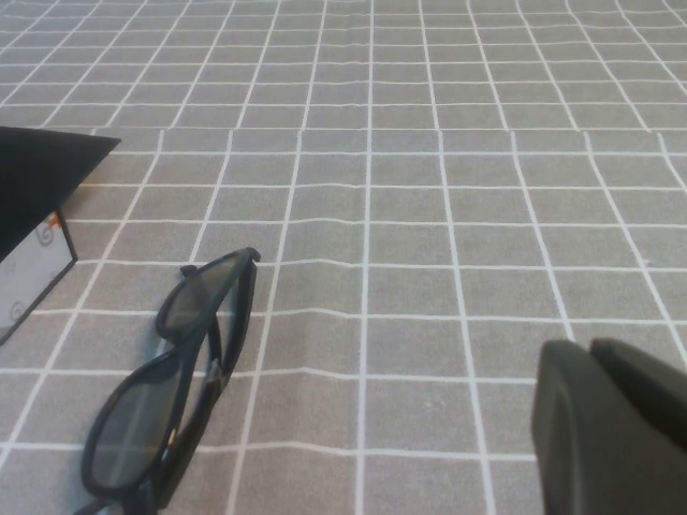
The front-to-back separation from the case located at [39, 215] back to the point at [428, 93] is 7.4 inches.
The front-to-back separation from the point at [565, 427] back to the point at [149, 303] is 9.7 inches.
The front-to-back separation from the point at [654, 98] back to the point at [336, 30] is 5.1 inches.
